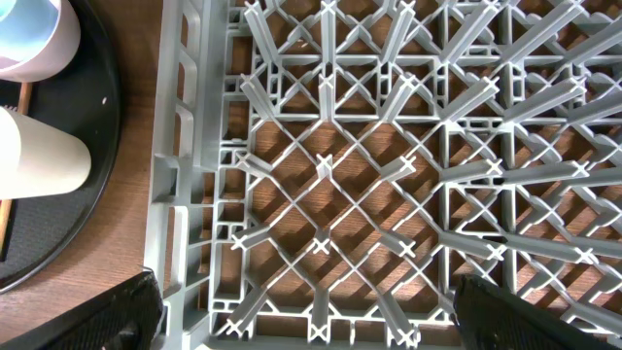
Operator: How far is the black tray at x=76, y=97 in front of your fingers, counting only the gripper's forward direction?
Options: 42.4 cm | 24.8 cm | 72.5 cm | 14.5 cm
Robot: 24.8 cm
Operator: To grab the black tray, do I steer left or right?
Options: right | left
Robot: left
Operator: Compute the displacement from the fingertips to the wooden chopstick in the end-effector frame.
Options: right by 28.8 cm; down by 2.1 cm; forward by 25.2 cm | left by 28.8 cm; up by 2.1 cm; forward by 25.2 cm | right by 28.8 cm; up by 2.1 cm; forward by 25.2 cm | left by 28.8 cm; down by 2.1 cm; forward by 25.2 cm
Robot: left by 28.8 cm; up by 2.1 cm; forward by 25.2 cm
